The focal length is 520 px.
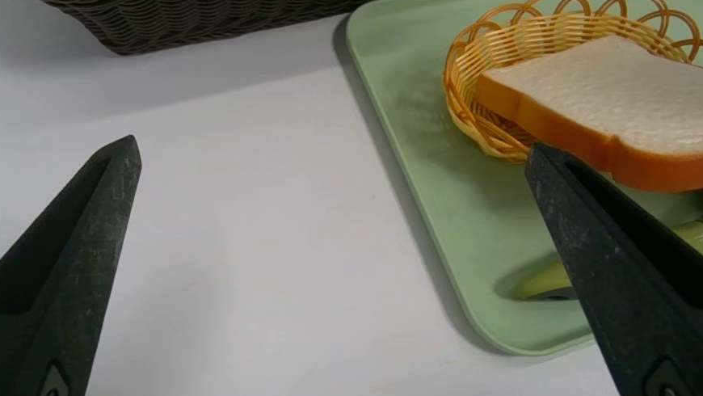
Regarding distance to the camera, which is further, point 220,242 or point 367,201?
point 367,201

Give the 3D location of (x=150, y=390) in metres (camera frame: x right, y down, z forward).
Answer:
(-0.106, 0.102, 0.269)

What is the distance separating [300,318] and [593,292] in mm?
215

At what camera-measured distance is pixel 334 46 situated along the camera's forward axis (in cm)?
38.6

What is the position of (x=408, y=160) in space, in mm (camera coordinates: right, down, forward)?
(36, -25, 348)

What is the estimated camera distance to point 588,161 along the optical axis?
0.283 metres

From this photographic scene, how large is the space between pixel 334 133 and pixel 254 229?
0.286 feet

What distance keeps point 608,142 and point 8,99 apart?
0.370 m

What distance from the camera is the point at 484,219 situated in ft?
1.110

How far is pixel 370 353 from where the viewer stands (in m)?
0.295

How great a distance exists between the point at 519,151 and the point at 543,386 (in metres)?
0.129

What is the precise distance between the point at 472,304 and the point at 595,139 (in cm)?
11.1

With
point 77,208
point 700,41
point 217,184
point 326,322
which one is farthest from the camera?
point 700,41

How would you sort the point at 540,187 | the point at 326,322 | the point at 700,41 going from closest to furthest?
the point at 540,187
the point at 326,322
the point at 700,41

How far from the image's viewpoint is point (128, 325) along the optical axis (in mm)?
281

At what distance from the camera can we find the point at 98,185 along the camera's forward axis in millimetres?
97

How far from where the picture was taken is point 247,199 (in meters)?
0.323

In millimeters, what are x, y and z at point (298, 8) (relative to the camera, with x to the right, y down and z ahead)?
(-39, -137, 369)

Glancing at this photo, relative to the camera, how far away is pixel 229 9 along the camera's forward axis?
1.123 ft

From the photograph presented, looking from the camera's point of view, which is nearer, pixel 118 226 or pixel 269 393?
pixel 118 226

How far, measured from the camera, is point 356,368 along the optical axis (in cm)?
29.0

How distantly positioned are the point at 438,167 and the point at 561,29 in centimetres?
12.9

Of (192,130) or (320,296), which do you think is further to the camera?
(192,130)
